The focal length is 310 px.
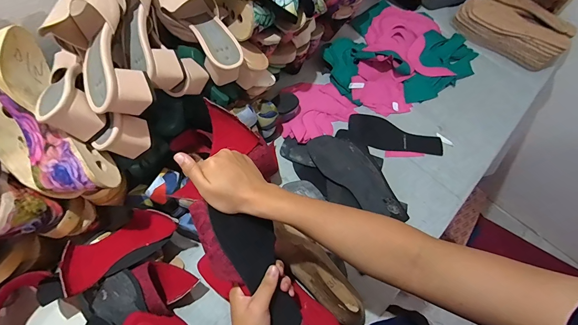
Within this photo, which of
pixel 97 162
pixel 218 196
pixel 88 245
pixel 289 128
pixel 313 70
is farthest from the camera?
pixel 313 70

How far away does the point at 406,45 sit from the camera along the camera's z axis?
799 millimetres

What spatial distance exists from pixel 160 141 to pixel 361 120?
1.371 ft

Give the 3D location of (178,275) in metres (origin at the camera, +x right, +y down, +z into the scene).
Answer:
(-0.184, 0.188, 0.521)

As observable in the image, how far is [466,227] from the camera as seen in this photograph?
1.155 m

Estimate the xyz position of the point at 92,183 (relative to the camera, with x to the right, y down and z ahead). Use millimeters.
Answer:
(-252, 27, 403)

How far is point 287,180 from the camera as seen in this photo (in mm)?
633

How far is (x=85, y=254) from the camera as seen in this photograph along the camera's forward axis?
484 millimetres

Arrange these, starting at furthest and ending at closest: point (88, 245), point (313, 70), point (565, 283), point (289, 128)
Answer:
point (313, 70), point (289, 128), point (88, 245), point (565, 283)

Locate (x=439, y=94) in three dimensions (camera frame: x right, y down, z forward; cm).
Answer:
(35.4, -16.0, 74.0)

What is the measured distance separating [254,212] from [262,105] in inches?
12.24

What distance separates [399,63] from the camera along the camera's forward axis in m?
0.747

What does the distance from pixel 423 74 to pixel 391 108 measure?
12.7 centimetres

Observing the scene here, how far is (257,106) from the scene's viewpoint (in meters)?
0.631

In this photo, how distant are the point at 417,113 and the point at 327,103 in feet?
0.675

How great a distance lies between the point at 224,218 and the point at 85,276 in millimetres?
240

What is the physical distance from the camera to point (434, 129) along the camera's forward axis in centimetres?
69.9

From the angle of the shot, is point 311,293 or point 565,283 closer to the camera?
point 565,283

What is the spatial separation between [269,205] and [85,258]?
1.049 ft

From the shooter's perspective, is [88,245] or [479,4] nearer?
[88,245]

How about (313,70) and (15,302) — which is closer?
(15,302)

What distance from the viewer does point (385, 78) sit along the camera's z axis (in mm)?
736

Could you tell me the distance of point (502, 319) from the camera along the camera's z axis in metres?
0.268
